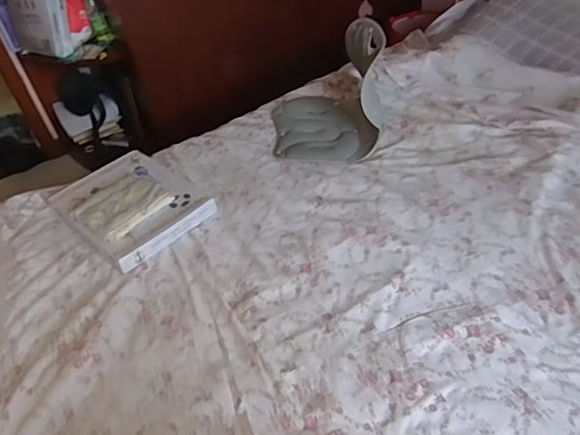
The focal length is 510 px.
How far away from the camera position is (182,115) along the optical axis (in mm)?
2165

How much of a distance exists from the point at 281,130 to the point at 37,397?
1.003 meters

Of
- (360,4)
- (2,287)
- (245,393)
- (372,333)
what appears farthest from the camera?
(360,4)

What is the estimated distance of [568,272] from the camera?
1159 millimetres

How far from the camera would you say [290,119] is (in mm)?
1641

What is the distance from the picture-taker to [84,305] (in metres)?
1.150

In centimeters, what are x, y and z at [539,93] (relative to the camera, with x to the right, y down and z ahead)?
(72.3, -36.1, 150.0)

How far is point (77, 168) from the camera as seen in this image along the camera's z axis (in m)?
2.454

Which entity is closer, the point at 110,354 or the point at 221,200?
the point at 110,354

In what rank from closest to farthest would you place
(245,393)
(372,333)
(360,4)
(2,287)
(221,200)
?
(245,393) → (372,333) → (2,287) → (221,200) → (360,4)

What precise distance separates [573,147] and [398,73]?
0.584 meters

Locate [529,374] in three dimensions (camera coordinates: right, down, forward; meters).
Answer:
(0.450, 0.294, 0.998)

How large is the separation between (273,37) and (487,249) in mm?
1387

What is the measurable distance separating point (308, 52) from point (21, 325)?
5.335ft

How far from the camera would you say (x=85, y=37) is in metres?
2.028

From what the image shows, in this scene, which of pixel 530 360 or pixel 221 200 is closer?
pixel 530 360

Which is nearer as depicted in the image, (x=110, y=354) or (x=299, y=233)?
(x=110, y=354)

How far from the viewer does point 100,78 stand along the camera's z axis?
228.9 cm

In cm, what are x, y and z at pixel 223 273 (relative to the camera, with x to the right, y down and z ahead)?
(-15.9, 13.2, 121.9)

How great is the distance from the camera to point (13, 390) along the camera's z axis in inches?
39.56

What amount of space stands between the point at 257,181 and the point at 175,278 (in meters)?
0.370

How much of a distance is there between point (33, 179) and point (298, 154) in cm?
149.9

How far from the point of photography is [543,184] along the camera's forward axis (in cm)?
130.4
